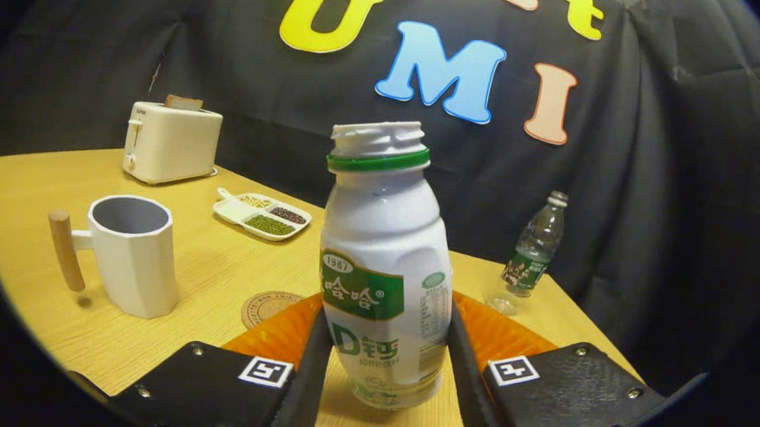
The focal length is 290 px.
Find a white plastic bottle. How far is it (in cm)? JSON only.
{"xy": [384, 244], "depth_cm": 8.7}
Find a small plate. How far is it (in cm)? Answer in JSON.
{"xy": [249, 207], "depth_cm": 38.9}
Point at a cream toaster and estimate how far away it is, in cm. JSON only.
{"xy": [172, 138], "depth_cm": 37.8}
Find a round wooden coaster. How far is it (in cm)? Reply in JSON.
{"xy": [265, 303], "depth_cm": 21.3}
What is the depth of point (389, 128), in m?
0.09
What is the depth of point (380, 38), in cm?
55.0
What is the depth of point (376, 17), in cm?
54.4
